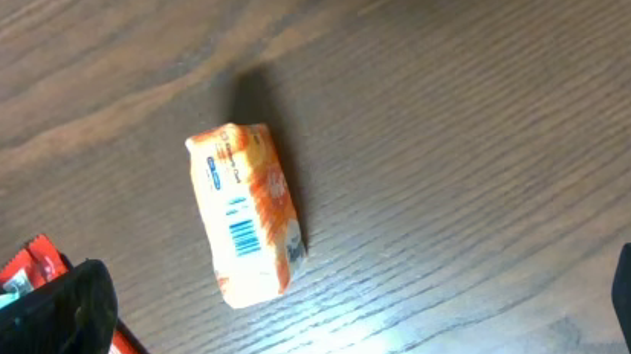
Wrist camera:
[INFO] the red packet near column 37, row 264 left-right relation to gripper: left
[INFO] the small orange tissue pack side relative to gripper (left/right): left
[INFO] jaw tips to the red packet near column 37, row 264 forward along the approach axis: 13.6 cm
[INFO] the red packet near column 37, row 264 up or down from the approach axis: down
